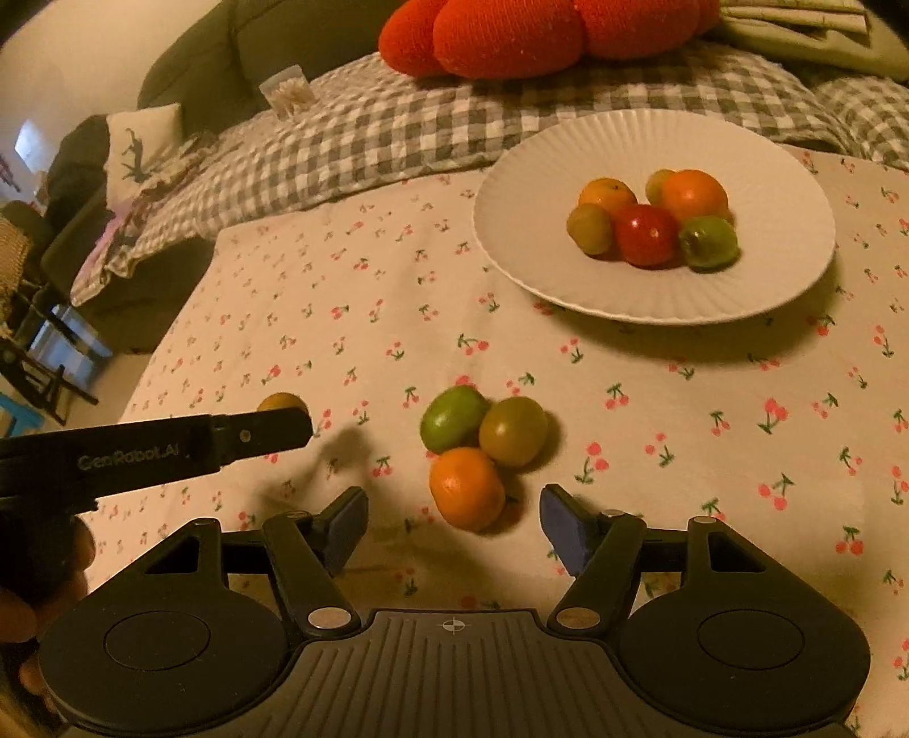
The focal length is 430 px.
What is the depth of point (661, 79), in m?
0.251
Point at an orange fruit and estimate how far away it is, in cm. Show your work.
Pixel: (465, 485)
Edges: (450, 450), (483, 528)
Span in the image = √((483 - 450)² + (528 - 450)²) = 85 px
Real span ≈ 3.4 cm
Depth = focal length × real span / span in the image = 430 × 3.4 / 85 = 17.2 cm
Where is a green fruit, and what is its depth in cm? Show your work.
Pixel: (453, 419)
Edges: (426, 410), (478, 428)
Span in the image = √((478 - 426)² + (428 - 410)²) = 55 px
Real span ≈ 2.5 cm
Depth = focal length × real span / span in the image = 430 × 2.5 / 55 = 19.5 cm
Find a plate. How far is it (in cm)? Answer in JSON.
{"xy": [528, 196], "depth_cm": 24.4}
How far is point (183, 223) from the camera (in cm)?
51.4
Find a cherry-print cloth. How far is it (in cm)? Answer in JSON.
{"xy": [367, 303], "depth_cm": 27.8}
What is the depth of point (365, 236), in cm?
33.6
